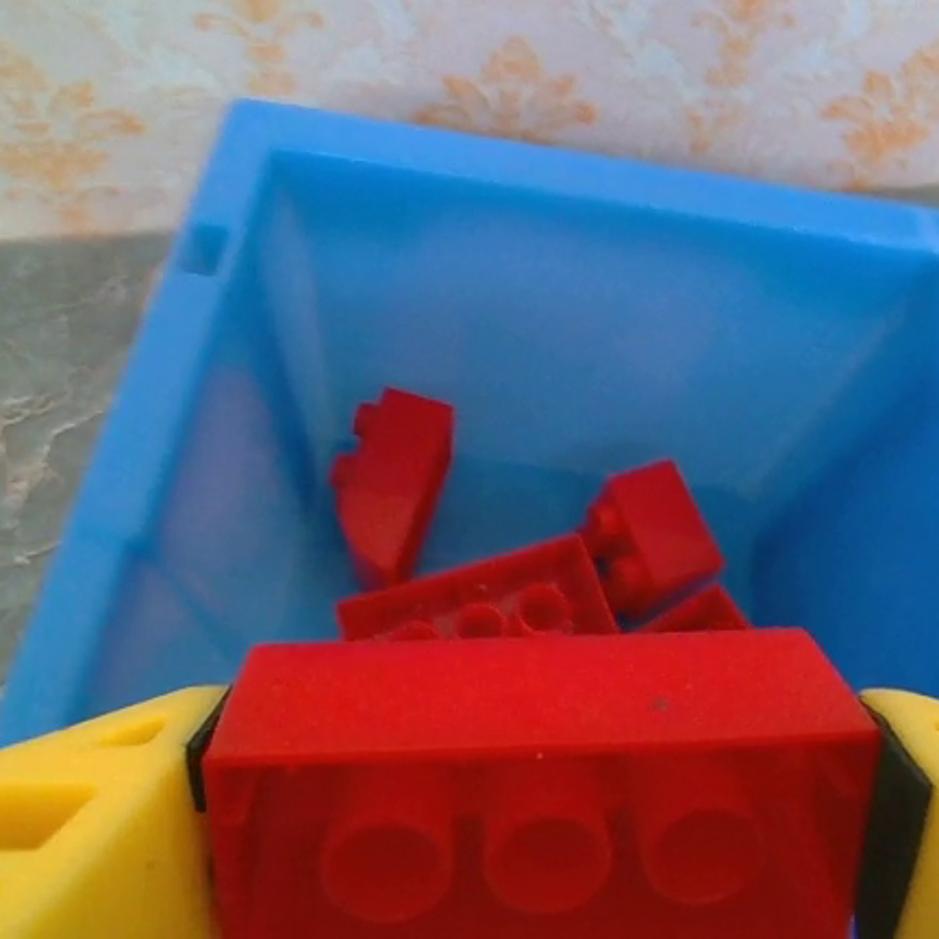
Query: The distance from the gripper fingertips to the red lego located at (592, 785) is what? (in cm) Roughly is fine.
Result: 2
